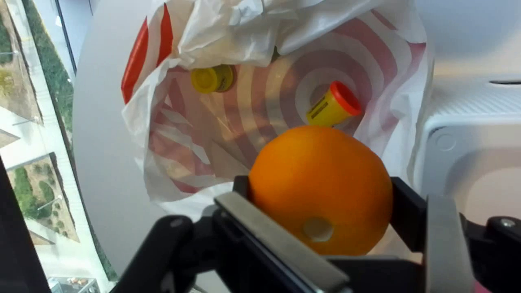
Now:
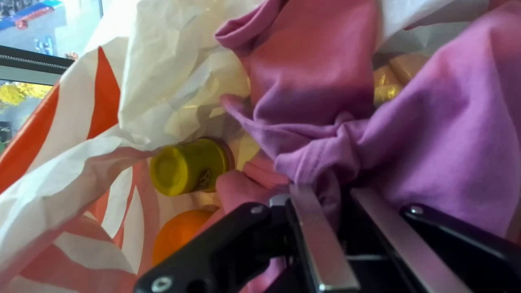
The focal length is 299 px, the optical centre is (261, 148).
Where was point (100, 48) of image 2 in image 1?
[165, 4]
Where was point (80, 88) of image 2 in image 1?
[156, 29]
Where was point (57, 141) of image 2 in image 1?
[148, 62]
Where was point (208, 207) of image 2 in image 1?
[219, 102]
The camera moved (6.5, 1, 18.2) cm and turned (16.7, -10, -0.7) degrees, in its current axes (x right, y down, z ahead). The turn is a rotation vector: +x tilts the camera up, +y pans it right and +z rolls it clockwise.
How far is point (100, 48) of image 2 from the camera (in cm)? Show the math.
In image 1: (165, 4)
Lens distortion: small
Without the rotation = (165, 4) rotated by (-16.7, 10, 0.7) degrees = (227, 103)
Parallax in x = 227 - 100 = 127 px
Pixels from centre = 227 - 261 = -34 px
Depth = (focal length * move right - pixels from centre * move ahead) / parallax = (299 * 6.5 - (-34) * 18.2) / 127 = (1943.5 - (-618.8)) / 127 = 2562.3 / 127 = 20.2 cm
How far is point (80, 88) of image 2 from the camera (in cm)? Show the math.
In image 1: (156, 29)
Lens distortion: small
Without the rotation = (156, 29) rotated by (-16.7, 10, 0.7) degrees = (218, 124)
Parallax in x = 218 - 80 = 138 px
Pixels from centre = 218 - 261 = -43 px
Depth = (focal length * move right - pixels from centre * move ahead) / parallax = (299 * 6.5 - (-43) * 18.2) / 138 = (1943.5 - (-782.6)) / 138 = 2726.1 / 138 = 19.8 cm
